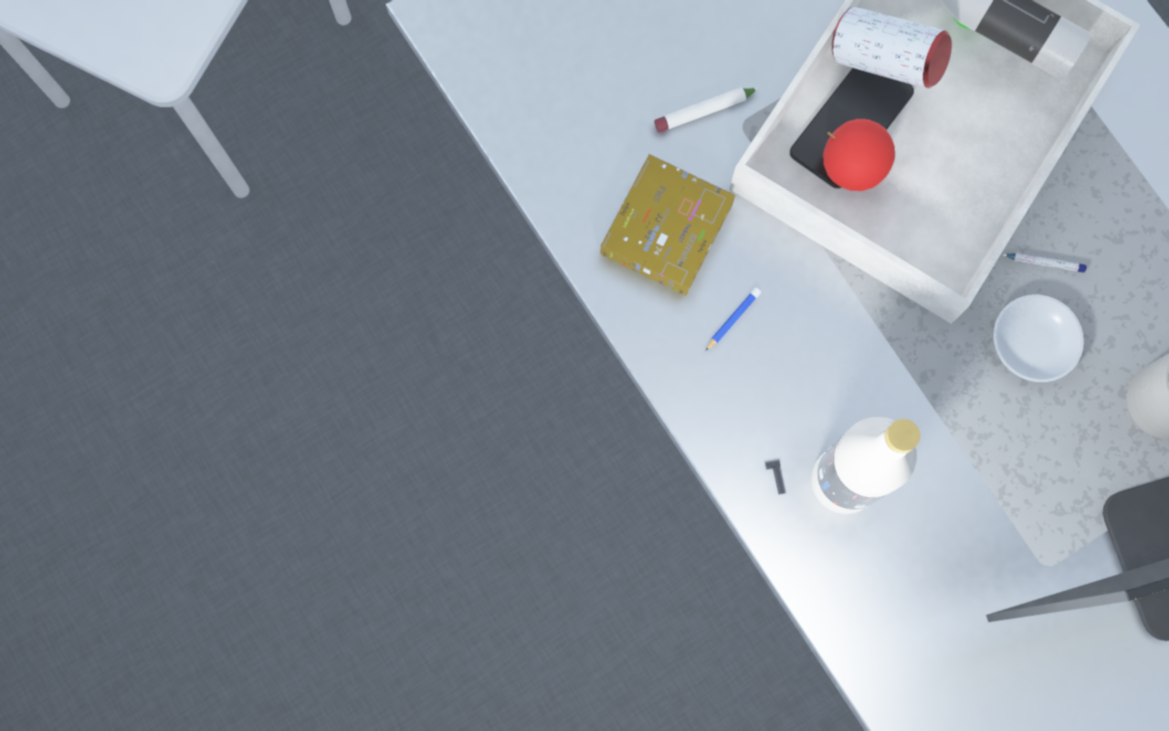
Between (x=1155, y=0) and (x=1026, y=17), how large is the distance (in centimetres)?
124.9

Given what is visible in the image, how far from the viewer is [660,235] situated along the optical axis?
1.640 meters

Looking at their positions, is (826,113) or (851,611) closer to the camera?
(851,611)

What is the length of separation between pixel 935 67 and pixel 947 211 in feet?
0.564

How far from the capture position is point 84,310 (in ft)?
8.403

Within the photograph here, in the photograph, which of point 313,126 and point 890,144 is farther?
point 313,126

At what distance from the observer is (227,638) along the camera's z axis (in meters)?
2.438

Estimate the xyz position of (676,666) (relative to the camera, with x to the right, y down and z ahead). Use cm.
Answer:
(15.5, 50.8, 243.0)

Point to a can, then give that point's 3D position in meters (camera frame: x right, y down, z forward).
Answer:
(891,47), at (0.344, -0.357, 1.612)

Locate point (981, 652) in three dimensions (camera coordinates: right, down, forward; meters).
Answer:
(0.434, 0.314, 1.576)

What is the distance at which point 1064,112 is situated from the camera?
5.607 ft

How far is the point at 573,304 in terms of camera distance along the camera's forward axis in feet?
8.419

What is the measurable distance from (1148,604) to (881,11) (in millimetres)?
753

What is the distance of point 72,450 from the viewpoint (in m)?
2.507

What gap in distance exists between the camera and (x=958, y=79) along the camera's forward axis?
1.718 meters

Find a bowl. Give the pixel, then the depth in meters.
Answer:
(1038, 338), 1.648 meters

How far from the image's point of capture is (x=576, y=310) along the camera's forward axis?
8.412 ft

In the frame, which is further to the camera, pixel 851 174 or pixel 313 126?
pixel 313 126

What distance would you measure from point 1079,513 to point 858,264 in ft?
1.224
